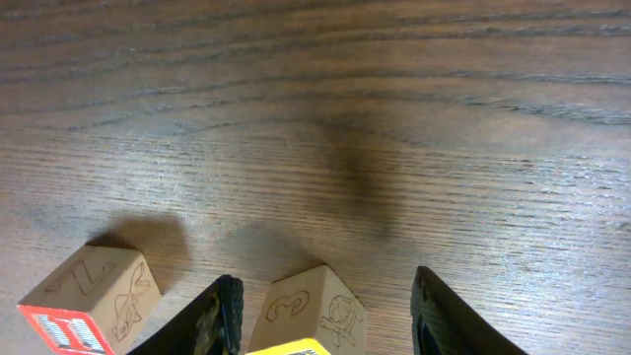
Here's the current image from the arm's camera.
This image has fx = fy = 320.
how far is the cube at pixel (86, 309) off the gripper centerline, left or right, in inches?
3.1 inches left.
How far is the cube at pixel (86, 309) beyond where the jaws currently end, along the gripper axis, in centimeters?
0.8 centimeters.
